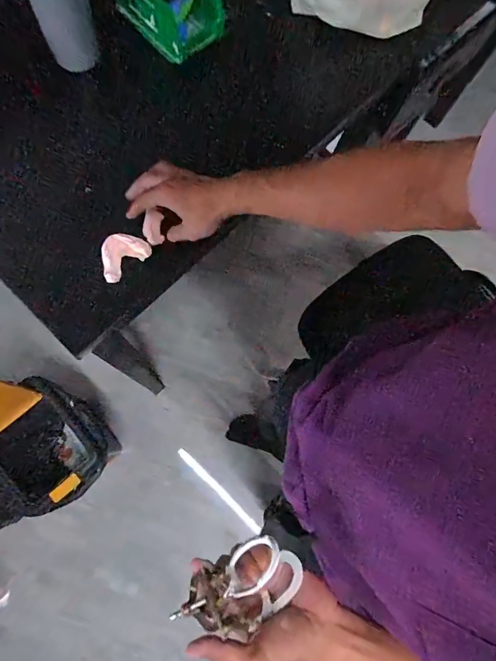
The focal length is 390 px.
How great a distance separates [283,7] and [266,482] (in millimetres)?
1215

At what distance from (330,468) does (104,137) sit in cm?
69.6

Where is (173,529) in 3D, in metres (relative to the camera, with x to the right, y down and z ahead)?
(-0.247, 0.660, 1.249)

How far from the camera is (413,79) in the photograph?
0.946m

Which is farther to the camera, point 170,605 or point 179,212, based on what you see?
point 170,605

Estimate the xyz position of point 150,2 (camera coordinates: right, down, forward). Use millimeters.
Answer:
(-152, -503, 629)

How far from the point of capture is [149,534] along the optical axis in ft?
4.061

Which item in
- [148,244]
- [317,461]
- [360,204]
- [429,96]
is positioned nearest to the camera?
[317,461]

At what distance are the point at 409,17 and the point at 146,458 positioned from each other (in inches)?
49.75

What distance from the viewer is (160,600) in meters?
1.179

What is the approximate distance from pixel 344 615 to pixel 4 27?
0.890m

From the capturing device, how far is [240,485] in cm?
125.0

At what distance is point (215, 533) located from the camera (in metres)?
1.245

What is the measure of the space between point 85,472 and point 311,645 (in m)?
0.728

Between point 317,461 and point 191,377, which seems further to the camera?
point 191,377

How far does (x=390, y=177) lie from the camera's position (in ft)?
1.529

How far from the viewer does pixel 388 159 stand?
0.460 meters

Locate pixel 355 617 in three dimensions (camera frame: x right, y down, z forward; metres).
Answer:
(0.097, 0.263, 0.347)

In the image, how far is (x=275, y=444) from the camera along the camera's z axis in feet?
4.136

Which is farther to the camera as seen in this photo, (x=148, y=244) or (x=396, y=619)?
(x=148, y=244)

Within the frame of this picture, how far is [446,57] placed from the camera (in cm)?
91.5

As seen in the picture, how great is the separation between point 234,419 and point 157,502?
37.7 cm

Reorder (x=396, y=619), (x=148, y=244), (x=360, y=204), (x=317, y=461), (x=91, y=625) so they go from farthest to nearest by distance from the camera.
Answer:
(x=91, y=625) → (x=148, y=244) → (x=360, y=204) → (x=317, y=461) → (x=396, y=619)
